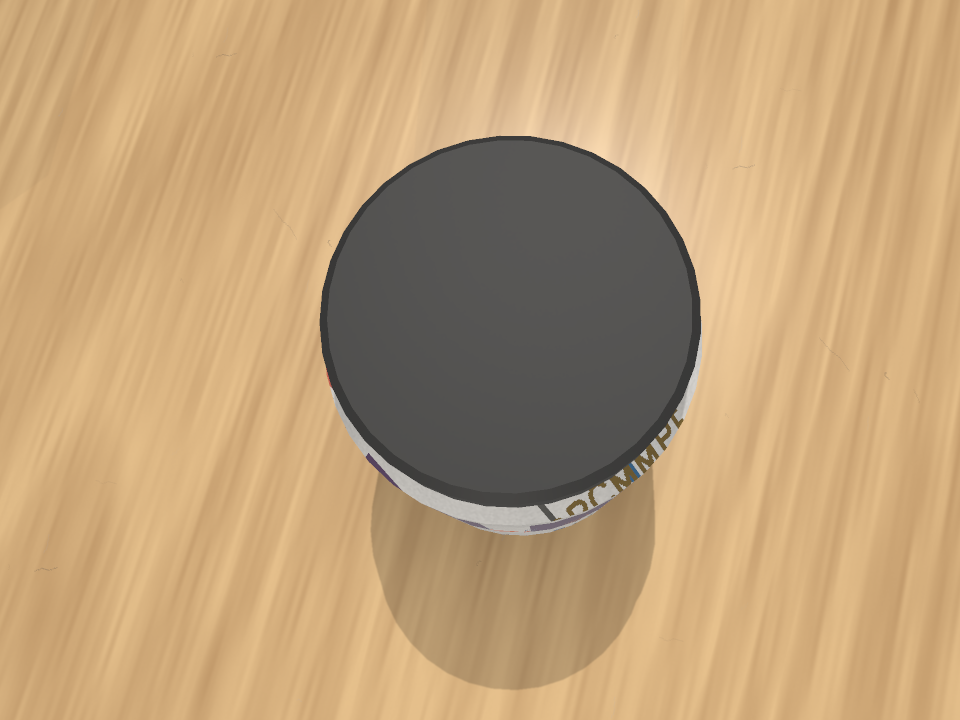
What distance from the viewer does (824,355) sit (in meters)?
0.291

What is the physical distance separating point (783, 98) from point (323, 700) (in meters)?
0.247

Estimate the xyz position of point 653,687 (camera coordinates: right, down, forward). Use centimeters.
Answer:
(5.2, 9.8, 27.3)

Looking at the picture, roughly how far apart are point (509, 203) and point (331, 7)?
0.601ft

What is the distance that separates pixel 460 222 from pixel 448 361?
29mm

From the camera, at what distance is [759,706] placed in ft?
0.887

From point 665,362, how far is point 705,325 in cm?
12.6

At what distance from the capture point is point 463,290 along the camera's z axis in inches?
7.14

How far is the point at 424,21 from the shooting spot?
32.5 cm

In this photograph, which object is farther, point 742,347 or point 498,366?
point 742,347

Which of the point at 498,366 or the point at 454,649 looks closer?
the point at 498,366

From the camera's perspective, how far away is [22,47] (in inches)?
13.13

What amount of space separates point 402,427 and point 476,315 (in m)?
0.026

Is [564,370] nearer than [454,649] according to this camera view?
Yes

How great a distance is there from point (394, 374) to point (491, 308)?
23 mm

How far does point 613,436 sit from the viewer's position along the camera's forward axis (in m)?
0.173

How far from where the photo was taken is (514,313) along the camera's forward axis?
180 mm

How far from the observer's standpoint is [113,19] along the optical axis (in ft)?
1.095

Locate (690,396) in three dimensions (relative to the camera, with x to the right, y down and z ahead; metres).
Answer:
(0.045, 0.008, 0.193)

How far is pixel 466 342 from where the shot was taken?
179mm

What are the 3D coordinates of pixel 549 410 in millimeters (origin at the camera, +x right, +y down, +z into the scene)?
(13, 10, 175)
